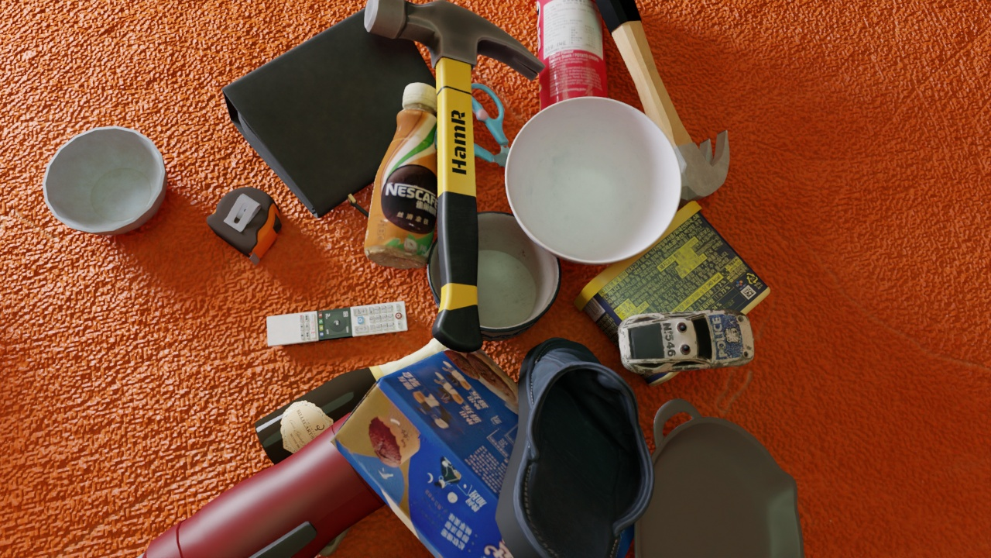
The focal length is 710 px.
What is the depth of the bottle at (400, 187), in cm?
64.0
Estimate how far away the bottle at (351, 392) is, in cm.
60.9
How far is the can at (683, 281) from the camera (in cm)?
63.5
